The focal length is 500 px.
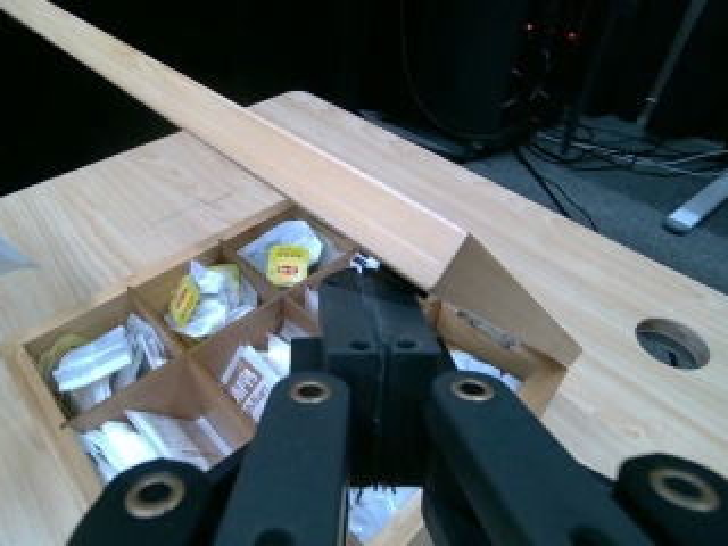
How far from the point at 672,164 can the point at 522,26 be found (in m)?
0.83

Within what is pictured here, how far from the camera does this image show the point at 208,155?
1.836ft

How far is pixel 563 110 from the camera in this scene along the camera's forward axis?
6.951ft

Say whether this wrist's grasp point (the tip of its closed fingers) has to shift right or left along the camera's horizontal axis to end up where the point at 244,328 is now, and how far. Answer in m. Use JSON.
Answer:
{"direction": "left", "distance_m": 0.069}

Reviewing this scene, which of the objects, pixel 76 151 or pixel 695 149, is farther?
pixel 695 149

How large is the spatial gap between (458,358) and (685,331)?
229 mm

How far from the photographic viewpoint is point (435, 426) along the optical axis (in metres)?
0.07

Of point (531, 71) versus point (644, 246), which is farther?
point (531, 71)

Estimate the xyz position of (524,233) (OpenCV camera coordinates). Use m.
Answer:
(0.151, -0.038, 0.485)

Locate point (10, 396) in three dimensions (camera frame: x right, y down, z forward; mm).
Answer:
(-246, 87, 320)

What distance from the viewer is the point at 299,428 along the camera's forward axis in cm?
6.1

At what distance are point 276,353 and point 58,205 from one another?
34.3 cm

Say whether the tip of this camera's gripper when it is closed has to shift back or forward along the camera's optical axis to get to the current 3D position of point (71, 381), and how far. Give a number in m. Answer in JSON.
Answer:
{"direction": "forward", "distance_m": 0.140}

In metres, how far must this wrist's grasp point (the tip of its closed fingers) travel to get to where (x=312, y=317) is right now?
0.19

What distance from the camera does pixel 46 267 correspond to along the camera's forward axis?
415mm

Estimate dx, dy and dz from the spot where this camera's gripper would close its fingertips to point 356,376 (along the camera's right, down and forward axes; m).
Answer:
(0.001, 0.010, -0.035)

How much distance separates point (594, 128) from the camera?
6.902ft

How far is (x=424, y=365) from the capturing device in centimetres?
7.8

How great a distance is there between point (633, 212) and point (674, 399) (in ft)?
4.97

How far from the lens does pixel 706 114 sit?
78.94 inches

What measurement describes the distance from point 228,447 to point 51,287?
0.764 ft

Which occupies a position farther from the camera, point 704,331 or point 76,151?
point 76,151

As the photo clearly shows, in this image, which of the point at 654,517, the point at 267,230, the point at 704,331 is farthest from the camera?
the point at 704,331

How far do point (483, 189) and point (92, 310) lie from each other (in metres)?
0.40

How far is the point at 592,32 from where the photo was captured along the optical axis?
193.1cm

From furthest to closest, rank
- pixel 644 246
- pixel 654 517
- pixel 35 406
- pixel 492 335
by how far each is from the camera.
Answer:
pixel 644 246
pixel 492 335
pixel 35 406
pixel 654 517

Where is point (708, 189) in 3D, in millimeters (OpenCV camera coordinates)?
(1122, -272, 1722)
